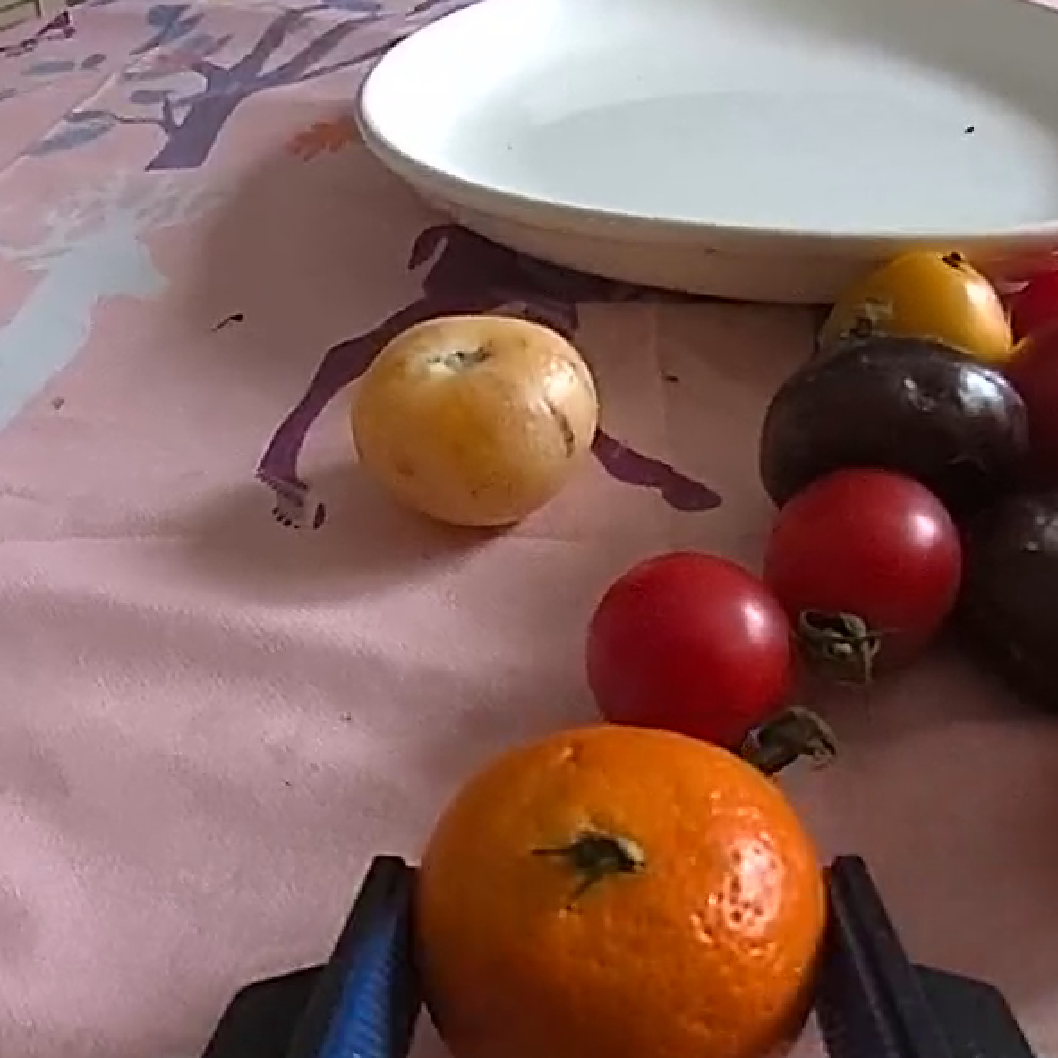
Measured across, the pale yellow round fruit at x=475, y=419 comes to 4.4 centimetres.
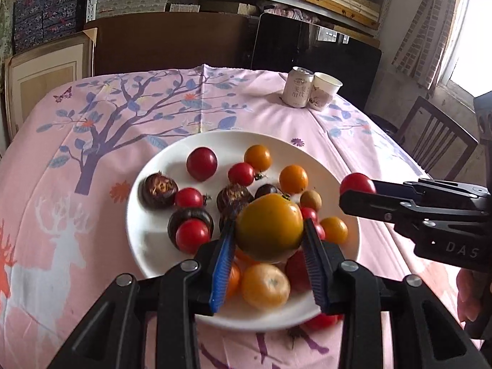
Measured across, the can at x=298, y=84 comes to 6.2 centimetres.
